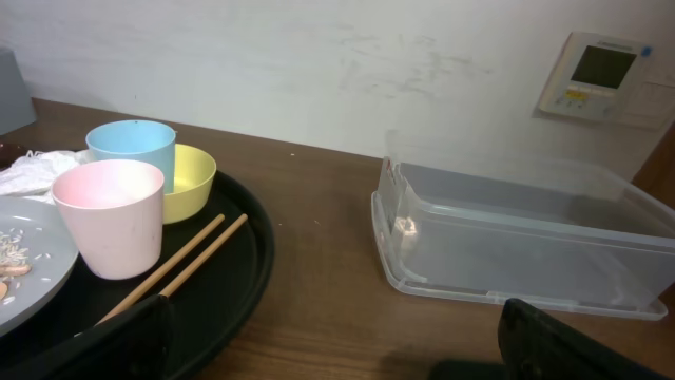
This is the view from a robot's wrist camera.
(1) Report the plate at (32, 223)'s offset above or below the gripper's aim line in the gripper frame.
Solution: down by 3.6 in
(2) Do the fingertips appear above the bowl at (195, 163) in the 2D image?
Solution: nope
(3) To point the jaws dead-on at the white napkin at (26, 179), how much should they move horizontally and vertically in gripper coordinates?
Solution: left by 12.0 in, down by 2.4 in
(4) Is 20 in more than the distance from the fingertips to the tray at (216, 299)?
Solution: yep
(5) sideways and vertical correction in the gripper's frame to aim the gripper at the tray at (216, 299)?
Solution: left by 4.0 in, down by 5.3 in
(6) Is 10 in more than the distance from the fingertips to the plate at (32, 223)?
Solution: nope
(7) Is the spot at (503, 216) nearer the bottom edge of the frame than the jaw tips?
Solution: nope
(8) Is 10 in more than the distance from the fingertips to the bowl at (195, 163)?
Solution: nope
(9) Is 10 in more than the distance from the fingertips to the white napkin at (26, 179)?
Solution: nope
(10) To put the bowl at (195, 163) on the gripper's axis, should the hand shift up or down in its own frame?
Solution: down
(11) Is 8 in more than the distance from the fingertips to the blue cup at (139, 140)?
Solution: nope
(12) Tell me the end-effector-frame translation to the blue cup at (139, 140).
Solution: left by 8.2 in, down by 1.3 in, forward by 10.9 in
